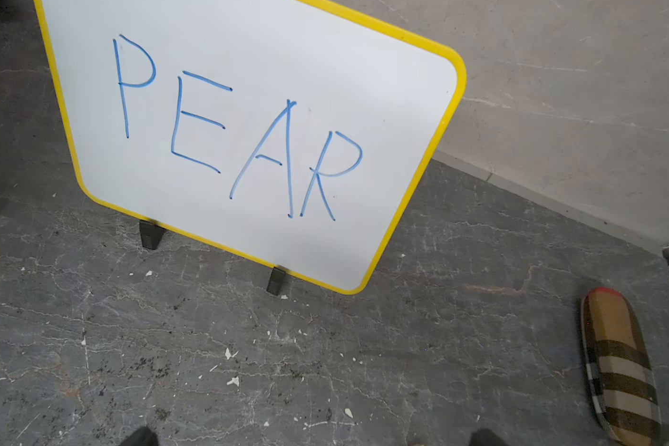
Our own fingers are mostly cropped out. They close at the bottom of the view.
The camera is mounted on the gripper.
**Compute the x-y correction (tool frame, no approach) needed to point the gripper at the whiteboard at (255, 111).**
5.0 centimetres left and 7.3 centimetres up

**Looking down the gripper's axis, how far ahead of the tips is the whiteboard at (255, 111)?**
Roughly 19.8 centimetres

